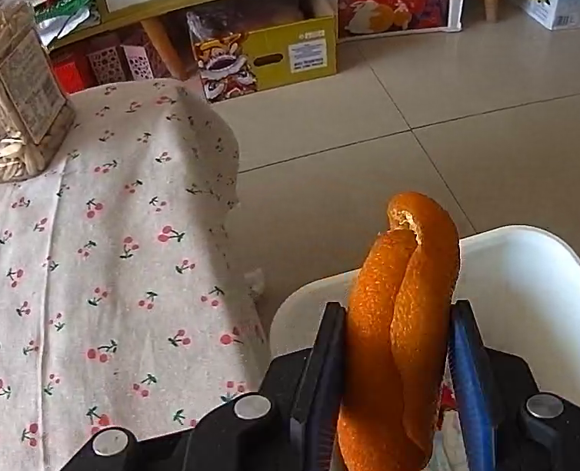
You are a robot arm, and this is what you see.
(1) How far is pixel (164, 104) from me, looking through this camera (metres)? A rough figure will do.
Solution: 0.39 metres, roughly.
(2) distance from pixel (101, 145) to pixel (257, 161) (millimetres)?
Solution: I get 445 millimetres.
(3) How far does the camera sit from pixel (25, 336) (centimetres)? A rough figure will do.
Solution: I'd say 26 centimetres.
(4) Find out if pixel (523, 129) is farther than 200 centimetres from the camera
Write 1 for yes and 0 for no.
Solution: 0
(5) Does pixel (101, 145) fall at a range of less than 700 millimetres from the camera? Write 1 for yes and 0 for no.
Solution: 1
